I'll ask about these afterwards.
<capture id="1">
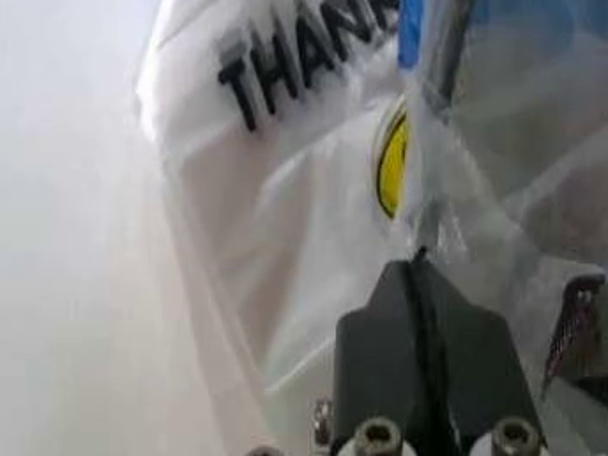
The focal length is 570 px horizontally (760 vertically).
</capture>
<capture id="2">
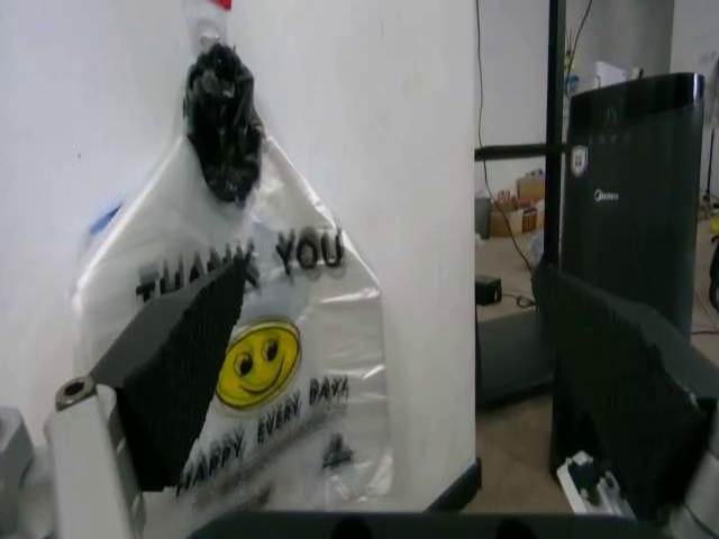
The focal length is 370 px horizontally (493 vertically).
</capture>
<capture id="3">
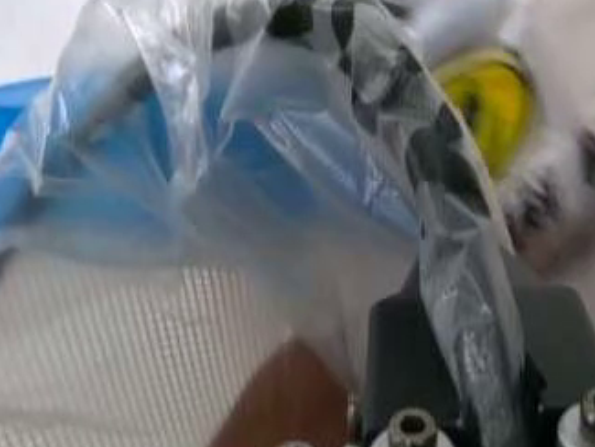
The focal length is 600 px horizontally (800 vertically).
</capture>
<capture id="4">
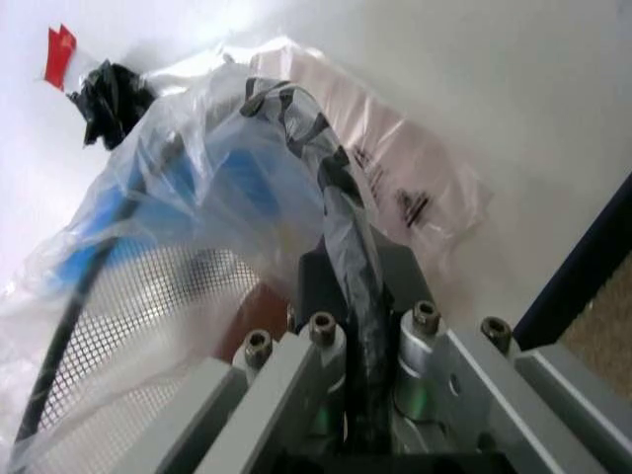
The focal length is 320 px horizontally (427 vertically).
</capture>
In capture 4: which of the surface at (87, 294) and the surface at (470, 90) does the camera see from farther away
the surface at (470, 90)

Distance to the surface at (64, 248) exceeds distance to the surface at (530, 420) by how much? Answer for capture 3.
111 mm

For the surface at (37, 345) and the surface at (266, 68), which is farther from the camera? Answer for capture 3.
the surface at (37, 345)

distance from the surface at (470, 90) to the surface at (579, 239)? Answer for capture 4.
192 mm

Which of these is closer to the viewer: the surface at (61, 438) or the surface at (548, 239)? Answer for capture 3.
the surface at (61, 438)

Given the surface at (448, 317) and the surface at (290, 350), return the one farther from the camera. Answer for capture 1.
the surface at (290, 350)

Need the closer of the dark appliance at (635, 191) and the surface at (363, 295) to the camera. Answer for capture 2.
the surface at (363, 295)

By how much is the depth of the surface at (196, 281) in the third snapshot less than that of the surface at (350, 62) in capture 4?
158 mm

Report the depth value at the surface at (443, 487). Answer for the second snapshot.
728 mm

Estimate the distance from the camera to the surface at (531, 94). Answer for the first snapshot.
152 mm

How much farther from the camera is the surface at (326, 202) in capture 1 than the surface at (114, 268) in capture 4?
166 mm

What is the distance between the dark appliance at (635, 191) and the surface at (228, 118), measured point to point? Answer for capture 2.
689 mm

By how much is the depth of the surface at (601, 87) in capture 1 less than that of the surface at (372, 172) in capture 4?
189 mm

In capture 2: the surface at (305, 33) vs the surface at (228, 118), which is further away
the surface at (305, 33)

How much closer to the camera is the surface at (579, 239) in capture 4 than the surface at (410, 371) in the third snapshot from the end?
262 mm

